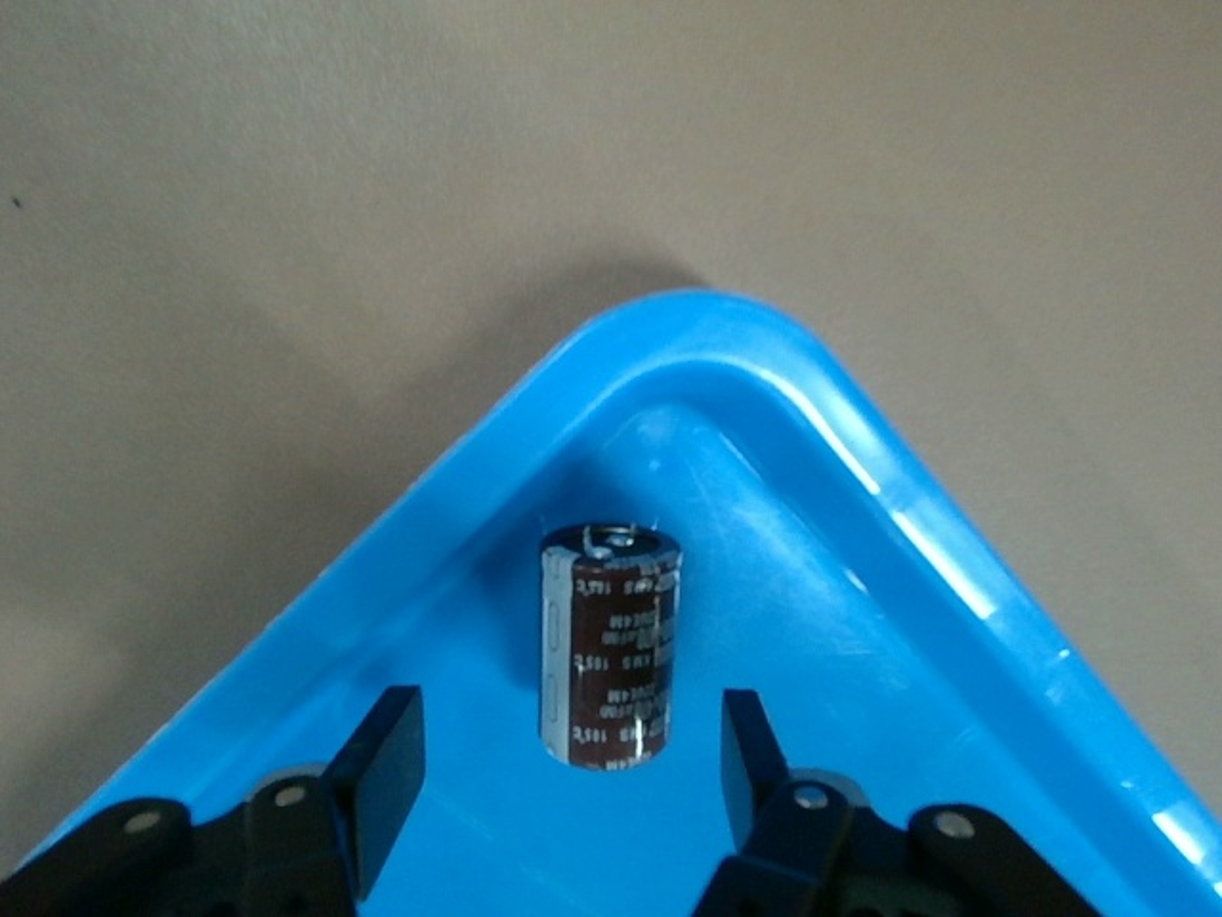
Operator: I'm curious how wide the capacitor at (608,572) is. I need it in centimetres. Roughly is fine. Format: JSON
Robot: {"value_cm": 3}
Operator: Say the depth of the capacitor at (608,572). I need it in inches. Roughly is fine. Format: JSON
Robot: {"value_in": 6}
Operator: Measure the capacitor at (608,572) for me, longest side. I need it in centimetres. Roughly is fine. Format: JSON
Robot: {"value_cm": 5}
